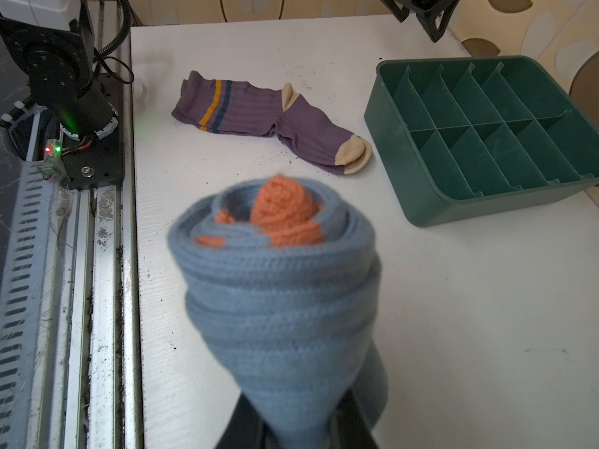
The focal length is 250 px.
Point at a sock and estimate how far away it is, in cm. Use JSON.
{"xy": [224, 106], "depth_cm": 40.7}
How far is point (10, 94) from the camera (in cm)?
36.6
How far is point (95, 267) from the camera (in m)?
0.288
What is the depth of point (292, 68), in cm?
47.9
